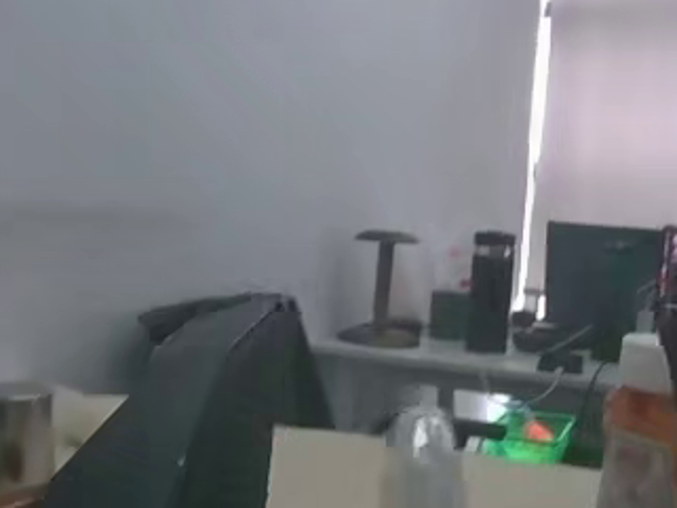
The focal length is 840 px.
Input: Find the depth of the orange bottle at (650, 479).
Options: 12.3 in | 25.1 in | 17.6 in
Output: 17.6 in
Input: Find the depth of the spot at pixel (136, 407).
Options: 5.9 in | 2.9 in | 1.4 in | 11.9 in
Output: 2.9 in
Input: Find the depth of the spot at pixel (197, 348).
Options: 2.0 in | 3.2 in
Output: 3.2 in
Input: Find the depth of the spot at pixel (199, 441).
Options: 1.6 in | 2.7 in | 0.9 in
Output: 2.7 in
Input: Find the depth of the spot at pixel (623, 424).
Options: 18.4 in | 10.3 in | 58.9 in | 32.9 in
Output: 18.4 in
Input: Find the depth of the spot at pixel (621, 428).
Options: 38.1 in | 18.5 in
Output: 18.5 in
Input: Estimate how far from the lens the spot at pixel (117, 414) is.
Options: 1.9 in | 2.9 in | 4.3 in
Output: 2.9 in
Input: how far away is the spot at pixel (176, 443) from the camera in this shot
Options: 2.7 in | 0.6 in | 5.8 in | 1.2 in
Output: 2.7 in
